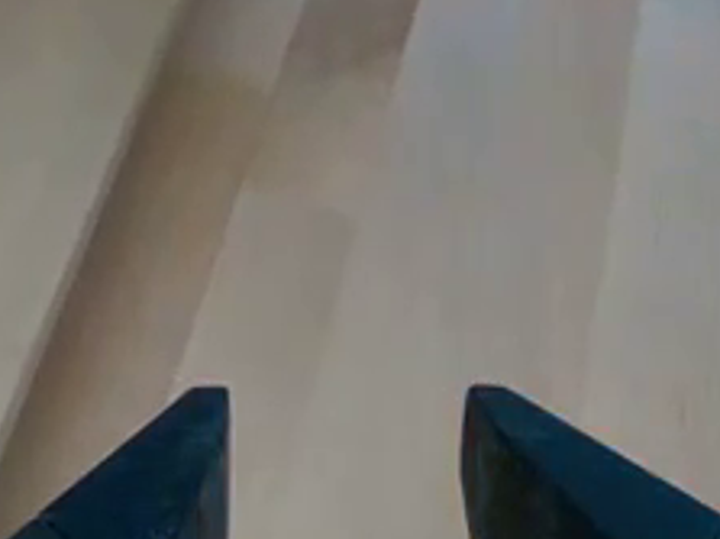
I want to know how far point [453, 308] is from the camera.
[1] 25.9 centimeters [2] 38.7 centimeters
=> 2
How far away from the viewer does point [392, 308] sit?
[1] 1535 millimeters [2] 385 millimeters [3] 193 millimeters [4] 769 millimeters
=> 2
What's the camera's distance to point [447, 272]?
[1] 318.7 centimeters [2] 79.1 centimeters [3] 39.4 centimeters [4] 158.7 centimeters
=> 3
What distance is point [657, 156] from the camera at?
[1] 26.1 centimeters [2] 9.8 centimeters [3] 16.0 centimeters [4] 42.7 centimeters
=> 4
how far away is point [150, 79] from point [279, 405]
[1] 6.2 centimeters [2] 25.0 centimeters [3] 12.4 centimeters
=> 3
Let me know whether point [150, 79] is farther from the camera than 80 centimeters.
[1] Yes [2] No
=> 2
